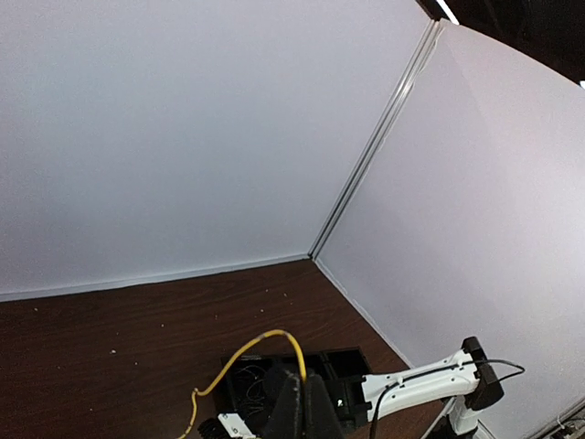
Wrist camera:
Query: Point [464, 326] closer than point [535, 227]? Answer yes or no.
Result: no
Query: Where along the depth axis is point [162, 192], counting from the camera?
Result: 64 cm from the camera.
Query: Determine whether point [156, 47] or point [245, 161] is closer to the camera.
Result: Should be point [156, 47].
Query: What's the distance between point [533, 377] and point [156, 47]?
Result: It's about 118 cm.
